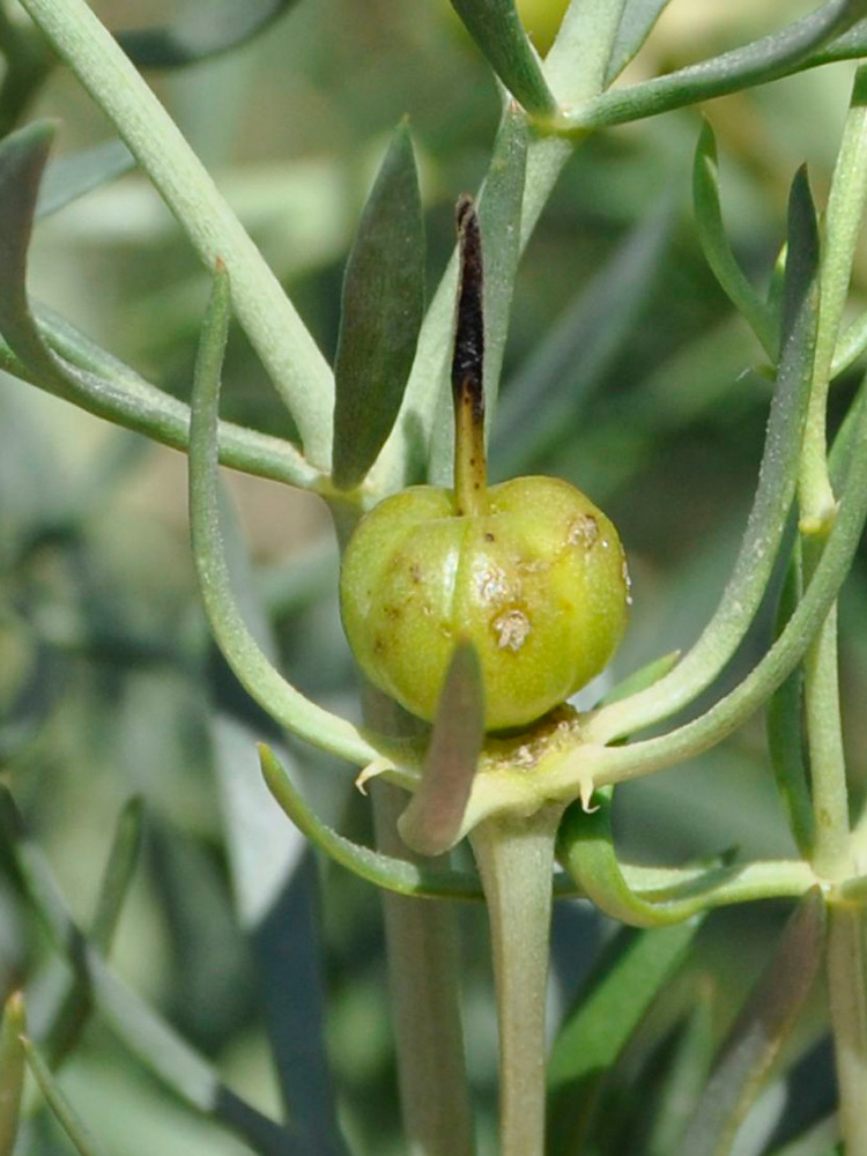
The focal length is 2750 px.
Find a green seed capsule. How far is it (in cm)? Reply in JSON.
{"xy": [483, 568], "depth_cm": 8.6}
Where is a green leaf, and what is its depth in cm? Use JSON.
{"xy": [764, 495], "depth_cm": 8.9}
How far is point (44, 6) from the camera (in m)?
0.093
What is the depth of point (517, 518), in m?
0.088
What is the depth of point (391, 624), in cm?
8.7
